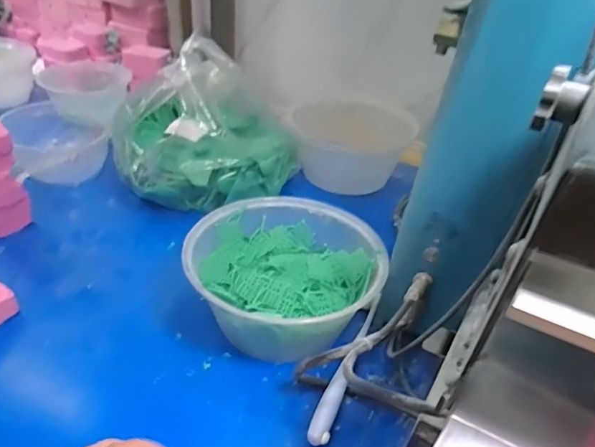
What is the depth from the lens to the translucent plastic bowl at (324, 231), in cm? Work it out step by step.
Opposite edges: (181, 266), (388, 266)
Actual size parallel to the image plane ≈ 18.6 cm
Size in the image = 388 - 181 = 207 px
Focal length ≈ 490 px
Distance from the camera = focal length * actual size / size in the image = 490 * 18.6 / 207 = 44.0 cm
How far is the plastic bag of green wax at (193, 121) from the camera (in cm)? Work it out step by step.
Opposite edges: (162, 68), (278, 194)
Actual size parallel to the image plane ≈ 19.7 cm
Size in the image = sqrt((278 - 162)^2 + (194 - 68)^2) = 171 px
Distance from the camera = focal length * actual size / size in the image = 490 * 19.7 / 171 = 56.5 cm
